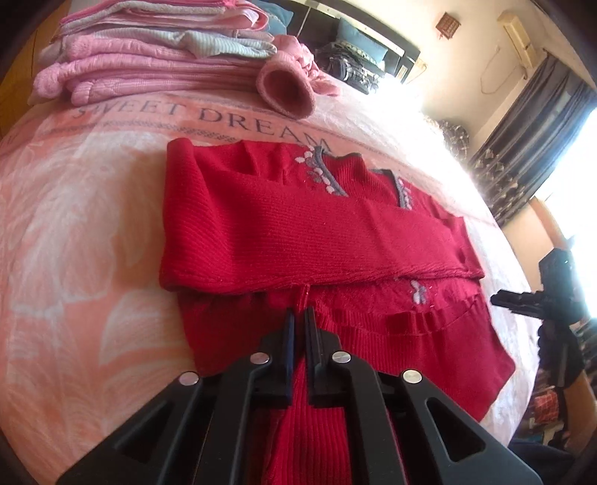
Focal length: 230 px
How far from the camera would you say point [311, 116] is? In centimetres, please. 38
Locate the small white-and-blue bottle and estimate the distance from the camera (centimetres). Not in frame.
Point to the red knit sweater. [299, 235]
